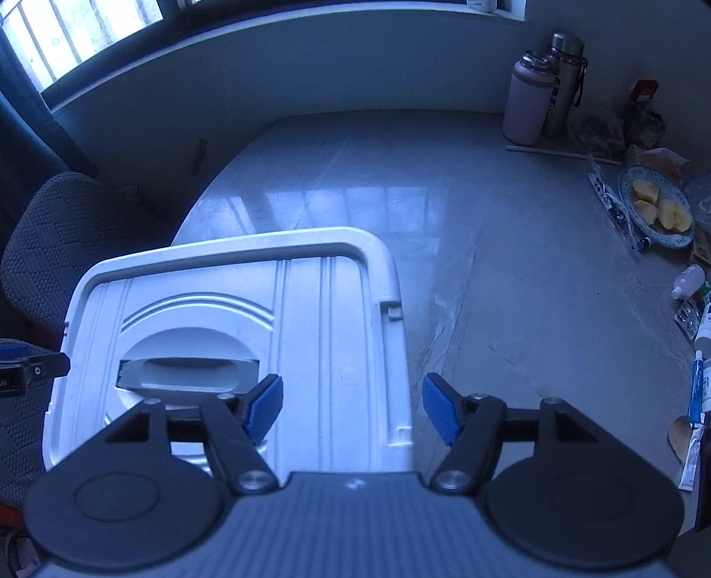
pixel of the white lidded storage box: (314, 312)
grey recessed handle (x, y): (191, 370)
